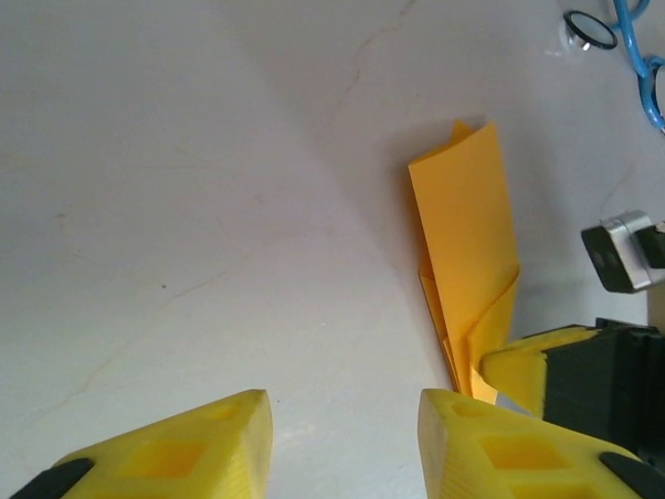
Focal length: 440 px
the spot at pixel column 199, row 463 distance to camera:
6.5 centimeters.
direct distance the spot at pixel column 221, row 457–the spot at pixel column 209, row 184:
12.2 centimeters.
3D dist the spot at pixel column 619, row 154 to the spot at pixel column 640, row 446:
29.2 centimeters.
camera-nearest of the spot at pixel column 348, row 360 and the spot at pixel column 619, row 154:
The spot at pixel column 348, row 360.
